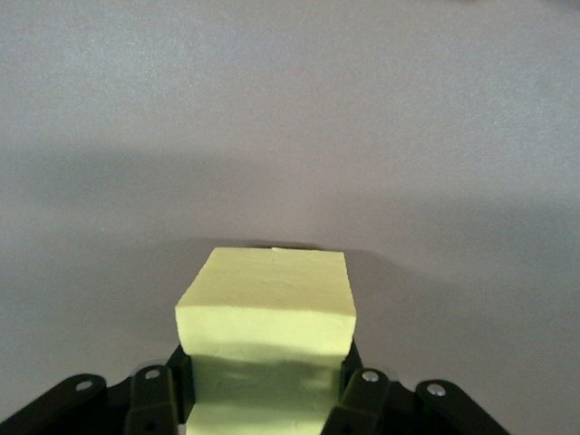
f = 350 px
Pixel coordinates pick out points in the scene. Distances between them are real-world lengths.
the point at x=322, y=307 / the point at x=203, y=363 distance	1.8 in.
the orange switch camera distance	Not in the image.
pixel of the pale yellow block	x=267, y=299
the point at x=499, y=98 camera depth	6.9 in.
